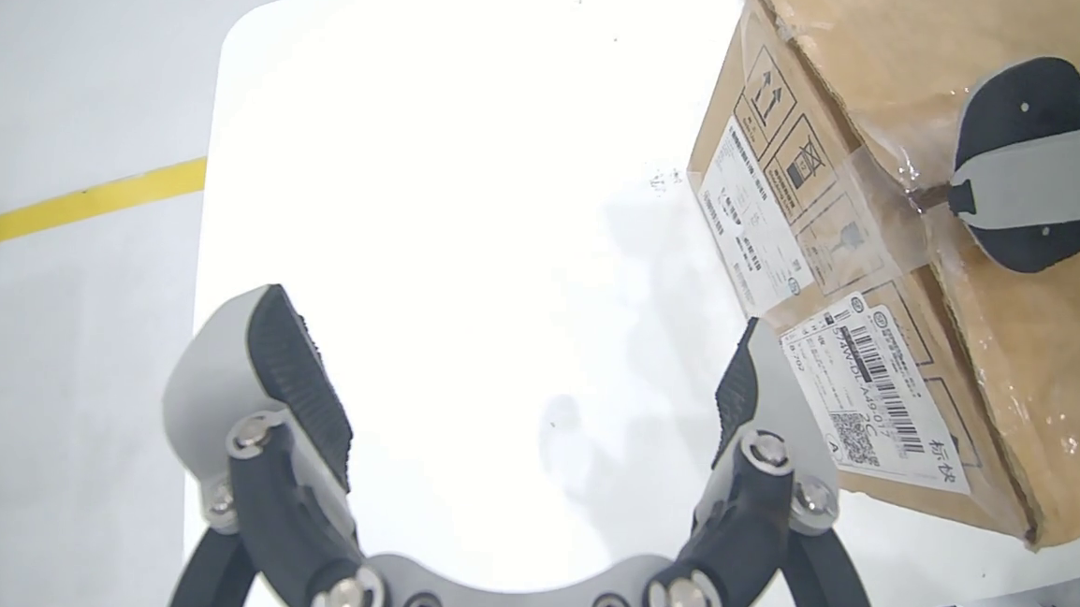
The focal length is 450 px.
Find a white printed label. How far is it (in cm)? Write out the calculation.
Location: (881, 421)
Endpoints: (825, 310), (910, 483)
Span in pixels = √((910 − 825)² + (483 − 310)²) = 193 px
Physical span ≈ 8.4 cm
Distance = focal length × physical span / span in pixels = 450 × 8.4 / 193 = 19.6 cm
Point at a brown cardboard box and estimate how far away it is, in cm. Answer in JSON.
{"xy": [856, 58], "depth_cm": 16.7}
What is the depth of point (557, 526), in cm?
30.1
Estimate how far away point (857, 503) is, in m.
0.28
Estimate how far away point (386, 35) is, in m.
0.42
